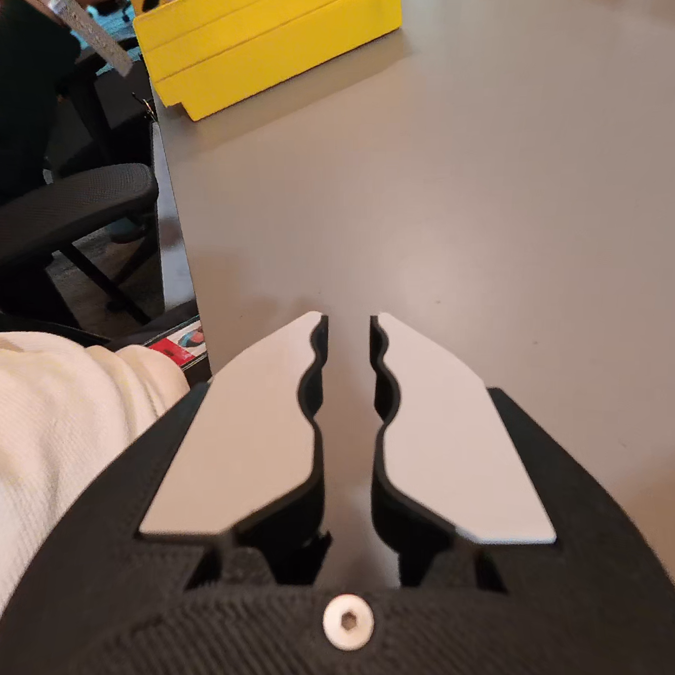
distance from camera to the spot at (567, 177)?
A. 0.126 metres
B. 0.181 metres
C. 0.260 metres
C
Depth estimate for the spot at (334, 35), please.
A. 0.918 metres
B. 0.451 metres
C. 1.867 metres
B
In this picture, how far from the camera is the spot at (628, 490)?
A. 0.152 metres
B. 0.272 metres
A
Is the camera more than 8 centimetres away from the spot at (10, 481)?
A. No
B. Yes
B
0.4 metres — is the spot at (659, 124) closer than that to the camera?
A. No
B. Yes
B
